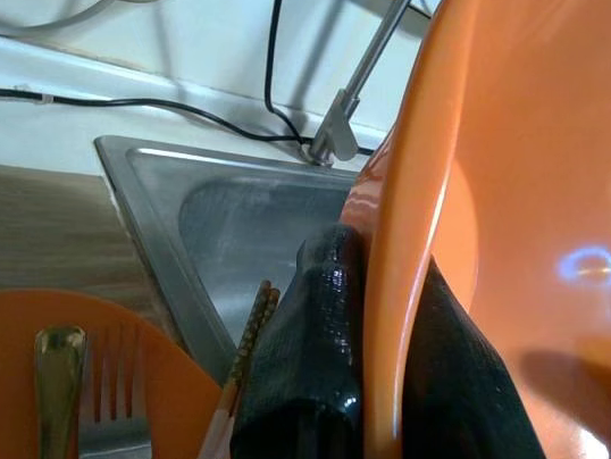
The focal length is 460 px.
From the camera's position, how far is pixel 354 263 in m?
0.071

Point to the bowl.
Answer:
(541,167)

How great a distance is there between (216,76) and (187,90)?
36mm

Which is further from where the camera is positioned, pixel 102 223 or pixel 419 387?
pixel 102 223

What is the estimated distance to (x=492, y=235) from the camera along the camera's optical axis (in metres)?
0.192

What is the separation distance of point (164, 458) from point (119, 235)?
157 millimetres

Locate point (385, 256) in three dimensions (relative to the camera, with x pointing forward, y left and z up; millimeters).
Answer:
(60, -10, -3)

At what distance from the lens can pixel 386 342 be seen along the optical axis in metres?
0.059

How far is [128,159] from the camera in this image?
373 millimetres

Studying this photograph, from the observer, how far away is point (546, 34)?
140mm

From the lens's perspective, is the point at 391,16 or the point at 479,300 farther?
the point at 391,16

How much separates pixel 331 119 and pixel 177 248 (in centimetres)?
26.9

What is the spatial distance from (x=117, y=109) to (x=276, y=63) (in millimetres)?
181

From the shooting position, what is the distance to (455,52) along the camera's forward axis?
0.060m

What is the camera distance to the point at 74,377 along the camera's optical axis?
0.608 feet

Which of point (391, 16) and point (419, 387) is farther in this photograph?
point (391, 16)

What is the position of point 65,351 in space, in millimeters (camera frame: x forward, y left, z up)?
(192, 98, -50)

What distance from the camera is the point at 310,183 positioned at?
0.510 meters
